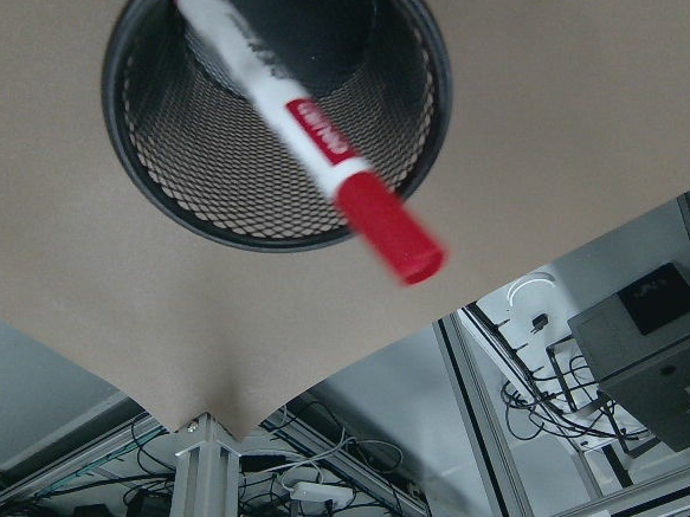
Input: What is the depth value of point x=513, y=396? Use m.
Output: 1.921 metres.
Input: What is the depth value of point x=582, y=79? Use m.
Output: 0.265 metres.
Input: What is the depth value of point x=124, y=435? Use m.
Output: 1.610 metres.
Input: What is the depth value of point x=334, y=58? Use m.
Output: 0.238 metres.
